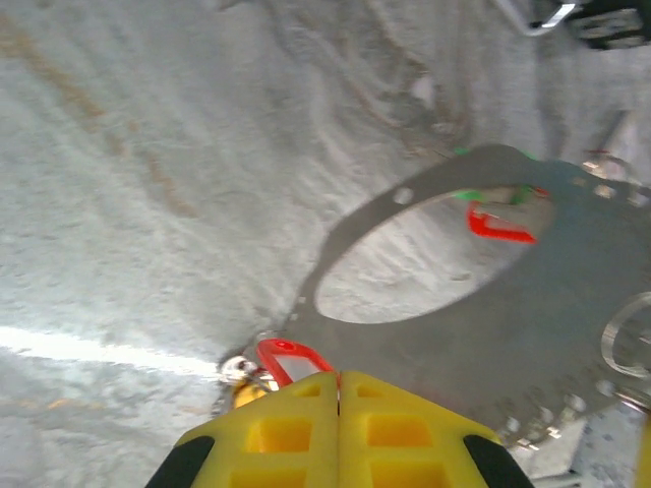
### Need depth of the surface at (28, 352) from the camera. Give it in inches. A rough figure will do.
6in

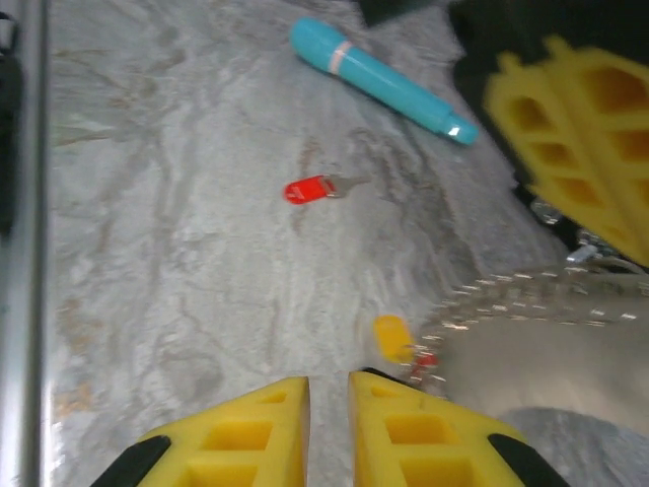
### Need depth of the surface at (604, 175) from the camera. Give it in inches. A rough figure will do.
3in

